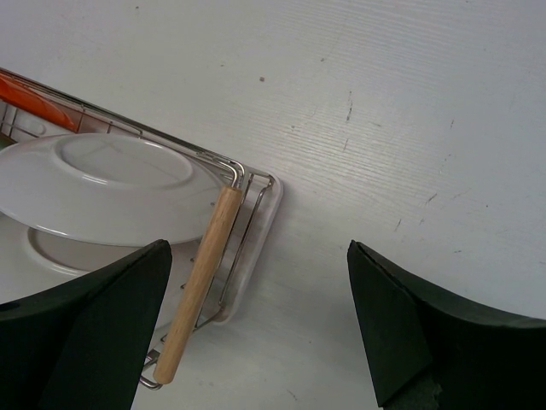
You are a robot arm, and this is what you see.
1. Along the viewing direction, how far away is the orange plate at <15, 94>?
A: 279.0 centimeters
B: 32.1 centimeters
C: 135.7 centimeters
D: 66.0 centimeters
B
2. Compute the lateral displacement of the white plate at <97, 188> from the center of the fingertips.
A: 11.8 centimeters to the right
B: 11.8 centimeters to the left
B
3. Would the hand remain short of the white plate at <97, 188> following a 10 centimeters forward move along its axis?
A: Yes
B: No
B
